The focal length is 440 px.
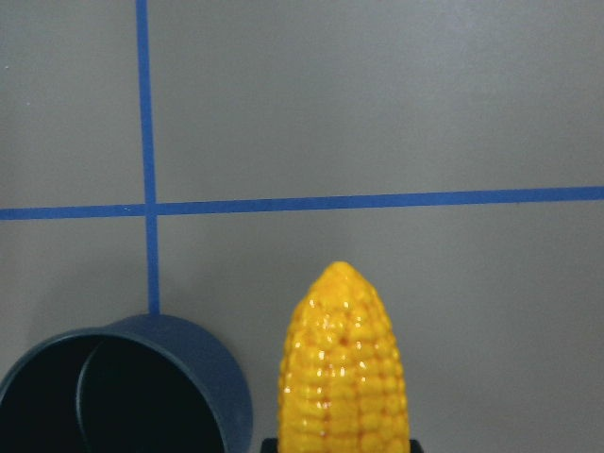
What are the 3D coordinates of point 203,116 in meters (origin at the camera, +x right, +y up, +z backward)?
(-0.082, 0.091, -0.363)

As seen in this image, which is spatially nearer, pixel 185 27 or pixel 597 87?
pixel 597 87

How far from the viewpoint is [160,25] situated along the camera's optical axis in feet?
1.21

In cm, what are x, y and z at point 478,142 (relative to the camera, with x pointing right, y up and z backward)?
(13.5, 6.3, -33.3)

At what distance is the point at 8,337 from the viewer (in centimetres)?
38.7

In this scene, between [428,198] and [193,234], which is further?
[193,234]

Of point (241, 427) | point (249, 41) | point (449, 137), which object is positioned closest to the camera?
point (241, 427)

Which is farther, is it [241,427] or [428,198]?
[428,198]

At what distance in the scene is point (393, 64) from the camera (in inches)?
13.46

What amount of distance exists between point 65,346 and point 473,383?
30.8cm

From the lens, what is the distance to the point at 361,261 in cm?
34.5

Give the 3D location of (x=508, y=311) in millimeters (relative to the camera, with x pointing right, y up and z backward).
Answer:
(156, -66, -330)

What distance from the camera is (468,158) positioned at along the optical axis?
0.33 metres

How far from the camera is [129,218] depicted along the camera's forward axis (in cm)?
37.2

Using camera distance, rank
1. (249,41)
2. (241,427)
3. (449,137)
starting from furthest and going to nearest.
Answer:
(249,41)
(449,137)
(241,427)

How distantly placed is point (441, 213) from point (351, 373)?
0.755 feet

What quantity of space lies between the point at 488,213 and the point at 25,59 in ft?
1.36

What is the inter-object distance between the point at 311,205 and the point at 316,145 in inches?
1.89

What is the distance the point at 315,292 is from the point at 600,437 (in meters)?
0.31

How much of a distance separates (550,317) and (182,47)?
14.29 inches

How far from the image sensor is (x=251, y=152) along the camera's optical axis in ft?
1.17

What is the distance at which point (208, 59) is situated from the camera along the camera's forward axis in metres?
0.36

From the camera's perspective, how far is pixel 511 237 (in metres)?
0.33
